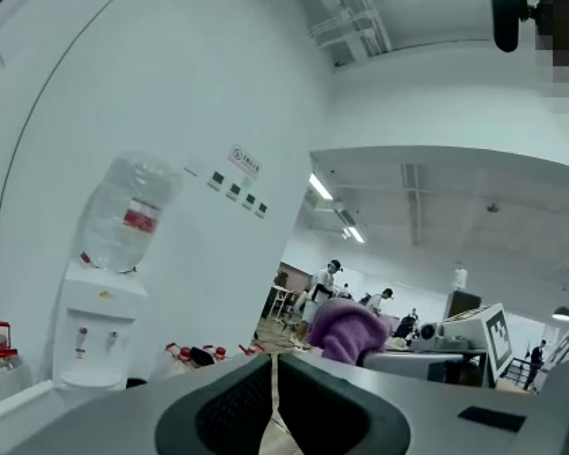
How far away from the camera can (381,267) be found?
5.30 m

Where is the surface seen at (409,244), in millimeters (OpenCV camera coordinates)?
(3528, 399, 5299)

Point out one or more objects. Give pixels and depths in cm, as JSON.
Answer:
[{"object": "dispenser", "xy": [96, 331], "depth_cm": 49.6}]

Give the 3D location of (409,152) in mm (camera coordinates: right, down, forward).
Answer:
(899, -559, 1347)

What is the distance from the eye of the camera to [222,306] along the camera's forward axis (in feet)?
4.10

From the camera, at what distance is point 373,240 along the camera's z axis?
548.8cm

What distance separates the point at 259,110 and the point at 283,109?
0.27 metres

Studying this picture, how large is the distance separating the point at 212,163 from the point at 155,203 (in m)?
0.51

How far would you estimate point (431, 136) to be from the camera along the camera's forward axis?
4.056 feet

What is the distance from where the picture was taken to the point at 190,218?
102.7cm

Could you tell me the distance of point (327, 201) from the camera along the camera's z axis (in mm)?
4862

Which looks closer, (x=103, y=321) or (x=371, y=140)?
(x=103, y=321)

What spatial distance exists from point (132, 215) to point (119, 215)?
4.1cm

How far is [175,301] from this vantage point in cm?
98.2

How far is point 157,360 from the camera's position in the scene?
0.89 metres

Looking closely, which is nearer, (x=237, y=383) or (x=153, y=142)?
(x=237, y=383)

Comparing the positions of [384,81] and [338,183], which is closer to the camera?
[384,81]

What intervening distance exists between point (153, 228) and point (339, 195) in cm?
471.4
